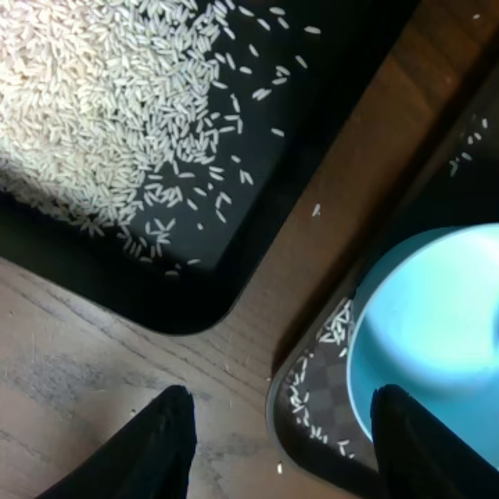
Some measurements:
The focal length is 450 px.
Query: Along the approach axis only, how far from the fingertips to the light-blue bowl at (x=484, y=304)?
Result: The light-blue bowl at (x=484, y=304): 0.127 m.
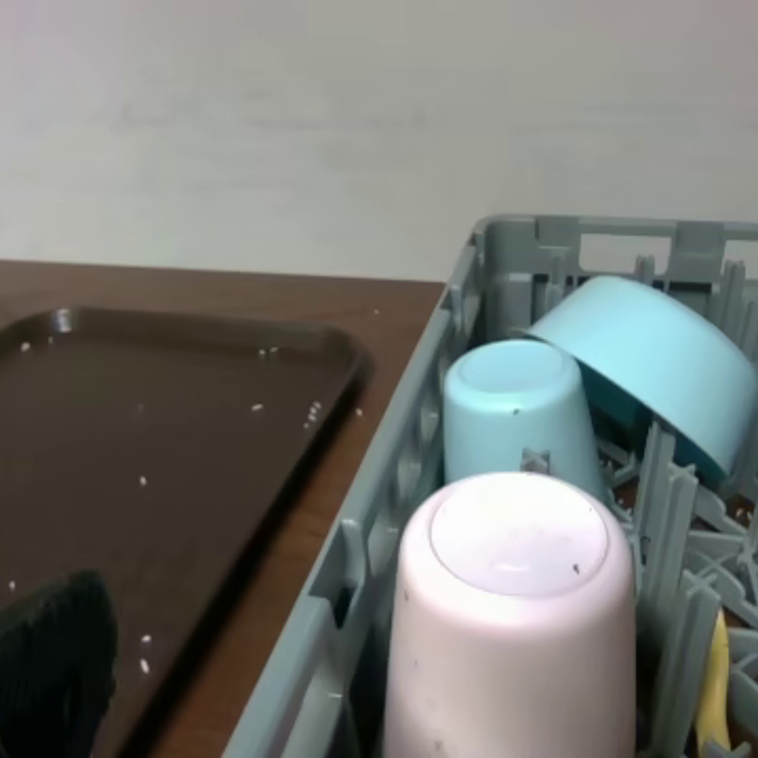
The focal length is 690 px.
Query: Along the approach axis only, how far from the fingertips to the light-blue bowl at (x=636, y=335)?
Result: The light-blue bowl at (x=636, y=335): 0.202 m.
